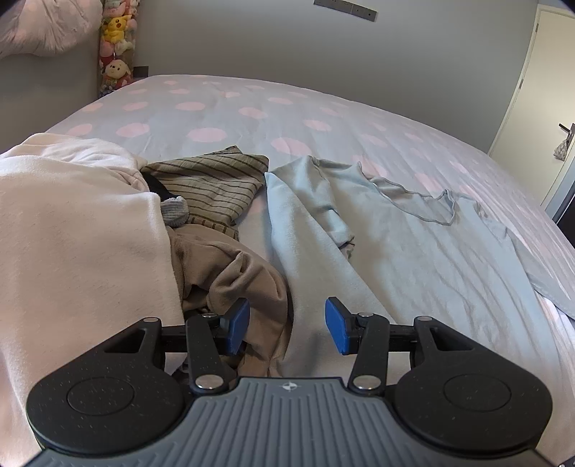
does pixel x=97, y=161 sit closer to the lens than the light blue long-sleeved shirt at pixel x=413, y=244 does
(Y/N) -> Y
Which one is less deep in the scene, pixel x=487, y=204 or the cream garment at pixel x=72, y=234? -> the cream garment at pixel x=72, y=234
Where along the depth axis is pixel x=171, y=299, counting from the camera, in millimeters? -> 135 mm
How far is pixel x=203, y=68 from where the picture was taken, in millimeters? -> 1493 mm
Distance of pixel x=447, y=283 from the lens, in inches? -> 11.3 in
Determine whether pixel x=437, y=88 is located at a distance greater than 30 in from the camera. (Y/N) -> Y
